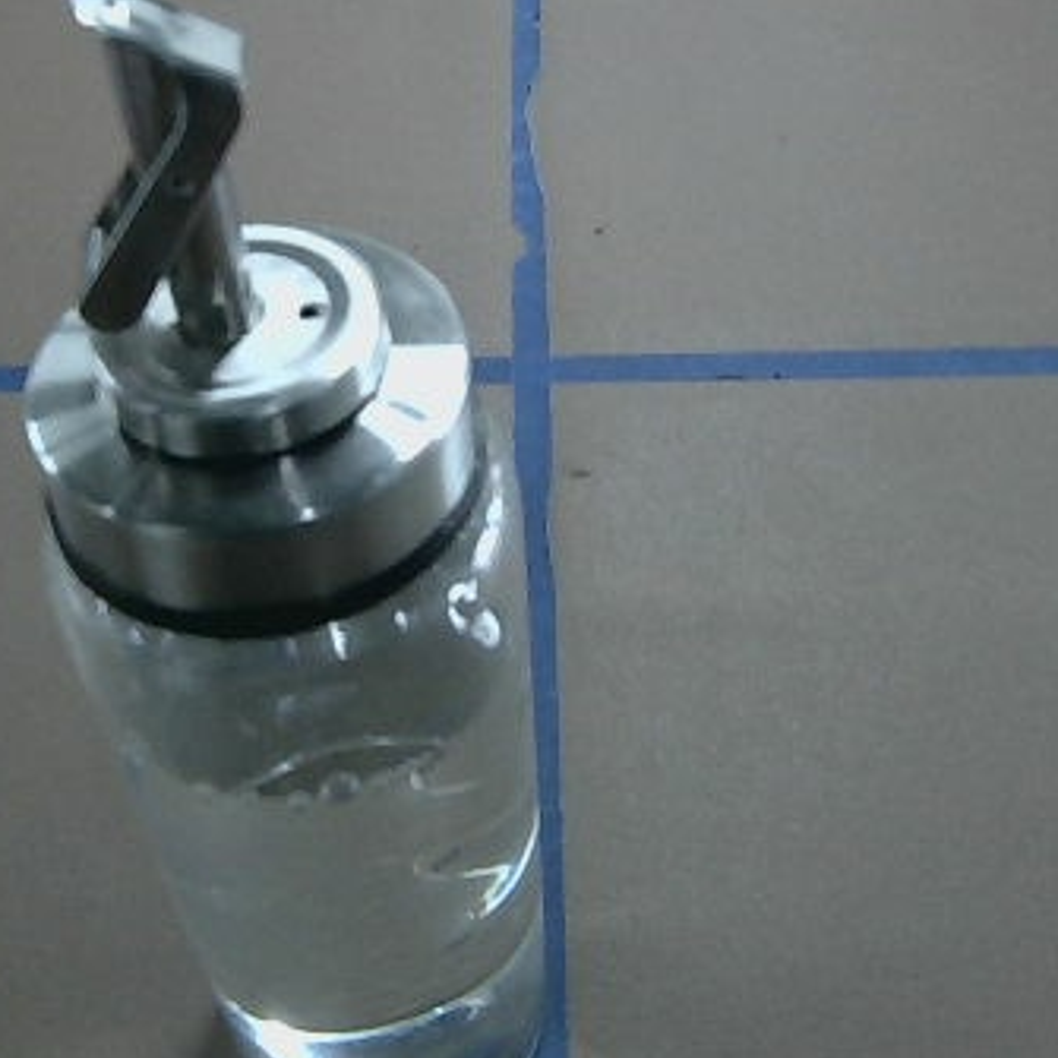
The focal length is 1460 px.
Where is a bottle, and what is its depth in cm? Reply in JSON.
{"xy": [276, 475], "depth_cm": 15.4}
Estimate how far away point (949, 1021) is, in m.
0.269
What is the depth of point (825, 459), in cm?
36.7
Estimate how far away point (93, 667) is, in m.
0.174
